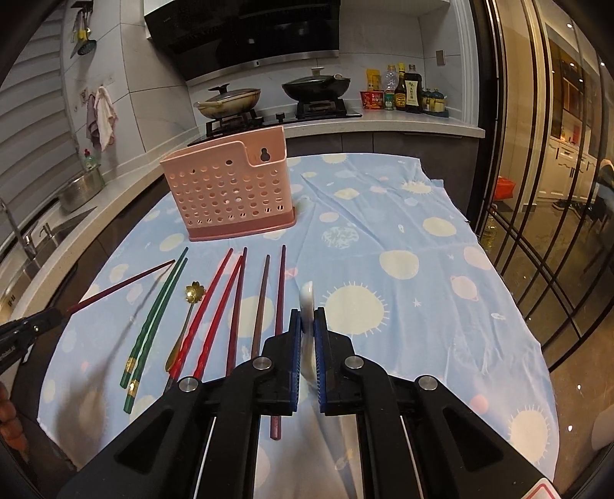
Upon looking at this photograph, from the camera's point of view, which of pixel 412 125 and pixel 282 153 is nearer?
pixel 282 153

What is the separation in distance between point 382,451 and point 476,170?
1.185 metres

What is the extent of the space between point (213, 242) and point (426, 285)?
307mm

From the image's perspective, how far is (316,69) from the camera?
79.8 cm

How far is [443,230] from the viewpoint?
0.314m

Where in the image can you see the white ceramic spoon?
(307, 303)

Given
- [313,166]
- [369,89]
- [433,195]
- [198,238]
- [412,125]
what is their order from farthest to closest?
[369,89] > [412,125] > [313,166] > [433,195] > [198,238]

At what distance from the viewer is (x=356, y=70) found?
3.357ft

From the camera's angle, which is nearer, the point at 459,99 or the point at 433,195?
the point at 433,195

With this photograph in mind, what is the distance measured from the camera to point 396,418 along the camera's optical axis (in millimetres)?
46

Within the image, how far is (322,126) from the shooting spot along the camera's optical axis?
755mm

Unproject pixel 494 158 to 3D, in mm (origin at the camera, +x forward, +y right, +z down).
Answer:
(716, 796, -425)

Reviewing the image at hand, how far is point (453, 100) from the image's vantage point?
0.819 m

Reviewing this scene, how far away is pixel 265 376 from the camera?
2.67 inches

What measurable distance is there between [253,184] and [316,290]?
0.169m

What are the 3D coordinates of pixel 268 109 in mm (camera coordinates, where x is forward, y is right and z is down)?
(1178, -235, -867)

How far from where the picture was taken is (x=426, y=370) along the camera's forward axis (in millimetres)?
171

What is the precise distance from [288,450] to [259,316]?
0.137m
